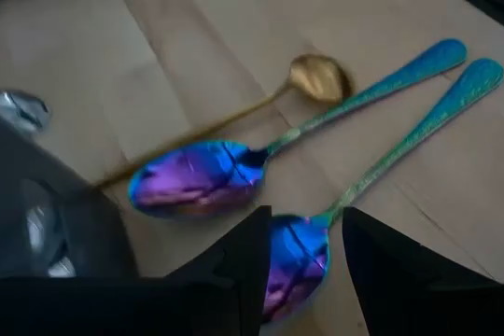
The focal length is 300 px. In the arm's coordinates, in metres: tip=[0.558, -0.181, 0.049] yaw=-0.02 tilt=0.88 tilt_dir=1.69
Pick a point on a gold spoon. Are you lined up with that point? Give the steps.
Gold spoon: at (315, 77)
Going straight down, the gripper lands at: (317, 244)
Gap right in the picture ≈ 0.005 m
Gap up in the picture ≈ 0.096 m
Picture right, in the arm's axes = (cos(yaw), sin(yaw)) = (cos(-0.02), sin(-0.02)) = (1.000, -0.020)
Picture up, in the arm's axes = (-sin(yaw), cos(yaw)) = (0.020, 1.000)
Move = gap right · picture right + gap up · picture up = 0.005 · (1.000, -0.020) + 0.096 · (0.020, 1.000) = (0.007, 0.096) m
Target = tip + move = (0.558, -0.181) + (0.007, 0.096) = (0.565, -0.085) m
Length of the move = √(0.007² + 0.096²) = 0.096 m
Lined up (within 0.02 m)? 0.096 ≥ 0.02, so no
